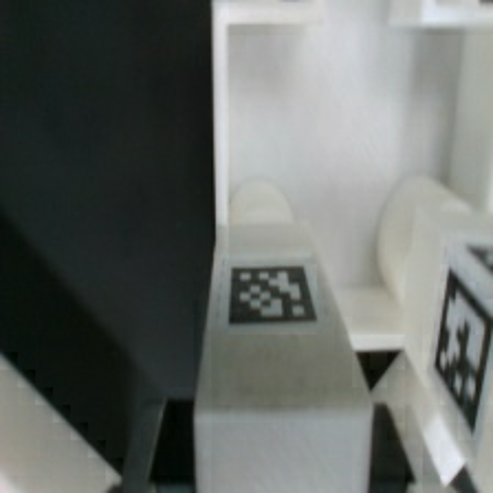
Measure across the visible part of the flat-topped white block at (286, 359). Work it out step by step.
Physical size ~ 3.1 cm
Edge pixels: (203, 359), (355, 359)
Size in pixels = 355 - 203 = 152 px
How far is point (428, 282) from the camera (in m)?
0.118
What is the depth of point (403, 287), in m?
0.134
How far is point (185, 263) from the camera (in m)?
0.153
